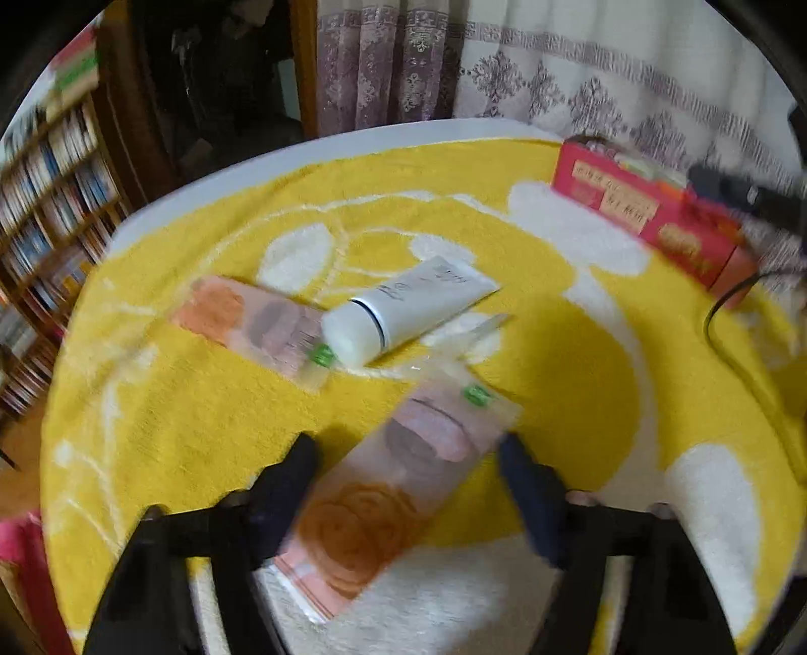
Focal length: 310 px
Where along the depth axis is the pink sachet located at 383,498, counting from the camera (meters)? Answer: Approximately 0.100 meters.
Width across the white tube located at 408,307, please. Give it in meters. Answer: It's about 0.033 meters across.
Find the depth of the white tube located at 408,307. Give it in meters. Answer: It's about 0.138 meters away.
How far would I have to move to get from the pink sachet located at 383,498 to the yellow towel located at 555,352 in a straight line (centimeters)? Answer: Somewhere around 10.9 centimeters.
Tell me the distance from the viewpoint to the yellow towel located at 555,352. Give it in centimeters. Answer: Its depth is about 14.6 centimeters.
